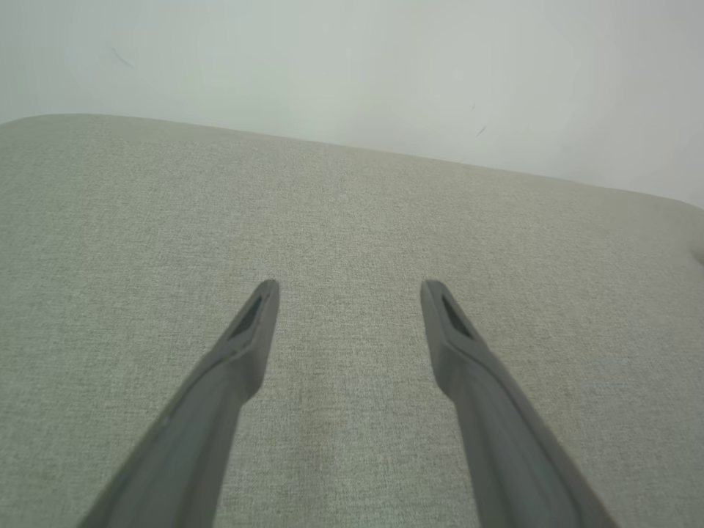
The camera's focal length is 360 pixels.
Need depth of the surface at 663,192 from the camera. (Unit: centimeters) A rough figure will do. 75 cm
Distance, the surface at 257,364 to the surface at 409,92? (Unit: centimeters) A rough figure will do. 56 cm
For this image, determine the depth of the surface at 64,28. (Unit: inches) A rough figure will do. 17 in
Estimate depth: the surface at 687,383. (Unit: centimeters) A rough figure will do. 26 cm
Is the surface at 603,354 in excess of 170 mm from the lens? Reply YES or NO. YES
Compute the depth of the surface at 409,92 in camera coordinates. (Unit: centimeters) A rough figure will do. 55 cm
